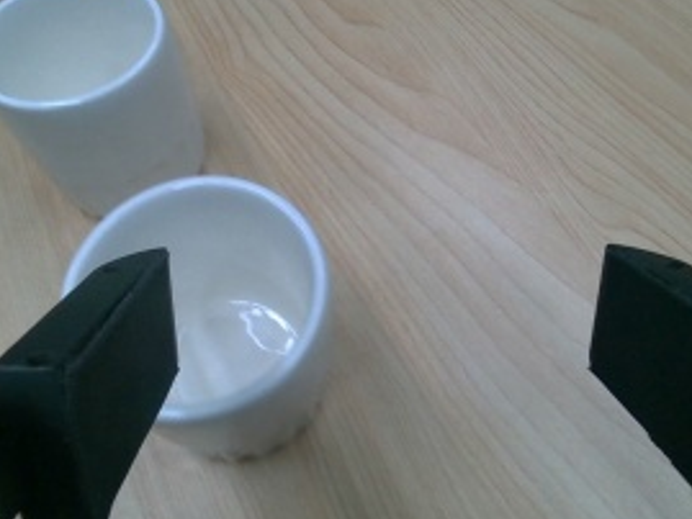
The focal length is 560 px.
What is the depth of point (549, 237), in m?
0.214
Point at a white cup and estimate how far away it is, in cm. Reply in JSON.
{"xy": [73, 57], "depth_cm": 20.4}
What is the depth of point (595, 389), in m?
0.185
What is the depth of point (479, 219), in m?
0.218
